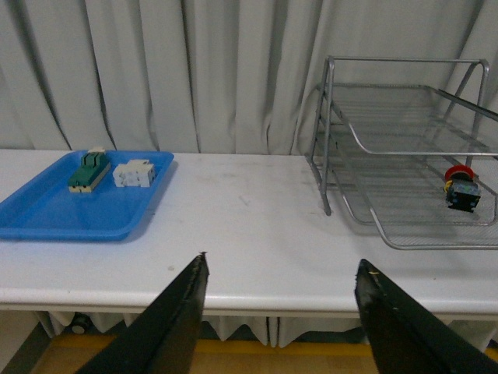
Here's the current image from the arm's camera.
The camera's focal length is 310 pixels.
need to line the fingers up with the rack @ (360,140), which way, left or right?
right
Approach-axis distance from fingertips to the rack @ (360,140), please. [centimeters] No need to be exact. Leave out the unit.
35
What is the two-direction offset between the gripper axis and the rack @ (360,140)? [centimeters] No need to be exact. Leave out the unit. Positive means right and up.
[16, -9]
